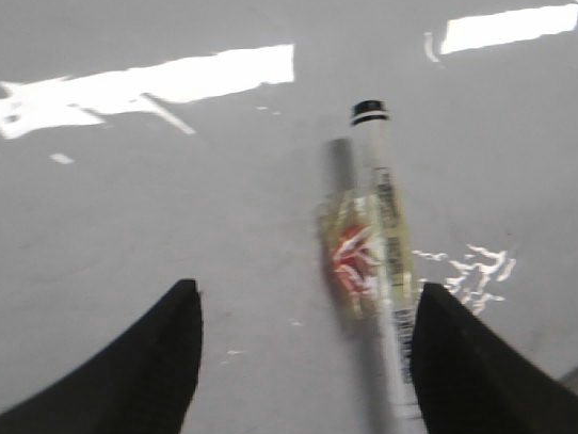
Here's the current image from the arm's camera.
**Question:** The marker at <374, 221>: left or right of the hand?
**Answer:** right

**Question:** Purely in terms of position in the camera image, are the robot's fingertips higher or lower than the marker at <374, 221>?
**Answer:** lower

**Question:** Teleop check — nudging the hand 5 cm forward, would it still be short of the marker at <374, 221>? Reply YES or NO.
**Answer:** YES

